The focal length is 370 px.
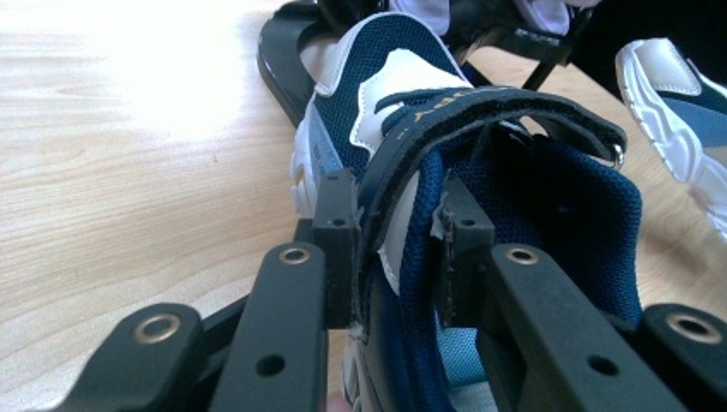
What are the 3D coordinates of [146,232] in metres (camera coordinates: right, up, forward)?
(-0.123, -0.016, 0.212)

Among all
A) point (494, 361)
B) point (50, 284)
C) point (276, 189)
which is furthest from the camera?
point (276, 189)

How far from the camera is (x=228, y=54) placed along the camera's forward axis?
34.2 cm

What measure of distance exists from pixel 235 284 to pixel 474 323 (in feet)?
0.515

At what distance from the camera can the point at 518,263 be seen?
7.2 centimetres

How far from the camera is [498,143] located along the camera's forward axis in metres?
0.117

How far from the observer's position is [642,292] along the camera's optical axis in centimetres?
30.9

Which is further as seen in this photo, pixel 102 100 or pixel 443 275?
pixel 102 100

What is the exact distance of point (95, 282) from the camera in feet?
0.612

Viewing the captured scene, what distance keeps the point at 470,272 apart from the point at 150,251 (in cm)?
18.8

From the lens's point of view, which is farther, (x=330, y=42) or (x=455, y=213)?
(x=330, y=42)

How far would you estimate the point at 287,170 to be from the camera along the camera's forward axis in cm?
27.3

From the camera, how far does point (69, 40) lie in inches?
11.40

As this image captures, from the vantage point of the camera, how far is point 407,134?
9.2 cm

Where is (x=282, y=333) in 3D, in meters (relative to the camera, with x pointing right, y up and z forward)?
(-0.012, -0.020, 0.057)

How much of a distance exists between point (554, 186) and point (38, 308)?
224 millimetres

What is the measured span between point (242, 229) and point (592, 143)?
0.632 feet

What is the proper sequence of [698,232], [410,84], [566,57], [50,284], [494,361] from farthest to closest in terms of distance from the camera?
[698,232] → [566,57] → [50,284] → [410,84] → [494,361]

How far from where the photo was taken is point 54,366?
0.527ft

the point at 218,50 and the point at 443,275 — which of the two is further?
the point at 218,50

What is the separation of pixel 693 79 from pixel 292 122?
31.2 centimetres

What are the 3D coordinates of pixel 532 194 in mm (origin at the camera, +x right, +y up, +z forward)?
(57, 3, 123)
